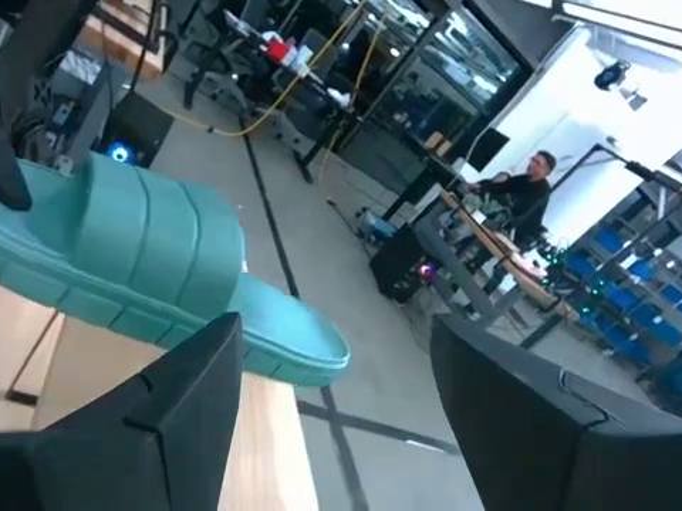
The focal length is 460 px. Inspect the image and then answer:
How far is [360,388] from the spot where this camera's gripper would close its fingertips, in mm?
2345

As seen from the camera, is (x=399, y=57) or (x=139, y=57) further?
(x=399, y=57)

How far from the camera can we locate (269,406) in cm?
37.0

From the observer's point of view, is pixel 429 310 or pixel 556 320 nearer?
pixel 556 320

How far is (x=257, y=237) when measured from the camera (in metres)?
2.872

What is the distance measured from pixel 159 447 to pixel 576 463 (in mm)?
54

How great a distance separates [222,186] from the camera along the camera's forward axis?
3112 millimetres

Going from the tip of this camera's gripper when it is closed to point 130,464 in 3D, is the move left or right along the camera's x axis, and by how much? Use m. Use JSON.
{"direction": "left", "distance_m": 0.024}

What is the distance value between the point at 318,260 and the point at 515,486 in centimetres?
312.2

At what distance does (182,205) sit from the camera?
0.663 feet

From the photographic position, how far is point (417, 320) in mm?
3467

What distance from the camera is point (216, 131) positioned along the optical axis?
3.870 metres

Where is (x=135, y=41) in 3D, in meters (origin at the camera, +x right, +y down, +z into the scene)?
(-0.625, -0.651, 1.350)

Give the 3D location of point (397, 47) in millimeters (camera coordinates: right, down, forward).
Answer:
(525, -1986, 4439)

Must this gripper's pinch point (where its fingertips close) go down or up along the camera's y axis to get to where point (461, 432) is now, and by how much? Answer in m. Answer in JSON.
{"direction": "down", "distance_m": 0.018}

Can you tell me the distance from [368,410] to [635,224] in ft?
11.409

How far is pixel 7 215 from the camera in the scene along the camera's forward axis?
0.175 meters

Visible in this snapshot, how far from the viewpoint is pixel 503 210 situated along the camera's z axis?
370.5 cm

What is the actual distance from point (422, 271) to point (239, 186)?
4.803ft

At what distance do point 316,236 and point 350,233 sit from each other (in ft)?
2.051

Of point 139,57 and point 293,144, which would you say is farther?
point 293,144

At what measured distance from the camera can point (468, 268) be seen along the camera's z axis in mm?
3573

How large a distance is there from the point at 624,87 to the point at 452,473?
387.8 centimetres

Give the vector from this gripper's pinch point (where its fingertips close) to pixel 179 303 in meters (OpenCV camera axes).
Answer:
(-0.071, 0.002, 0.083)

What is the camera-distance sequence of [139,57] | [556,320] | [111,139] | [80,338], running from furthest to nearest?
[556,320] → [111,139] → [139,57] → [80,338]

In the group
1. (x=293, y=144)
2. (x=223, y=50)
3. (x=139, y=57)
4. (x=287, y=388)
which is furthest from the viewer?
(x=293, y=144)

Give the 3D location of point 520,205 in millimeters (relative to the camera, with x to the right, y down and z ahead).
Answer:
(1401, -399, 3749)
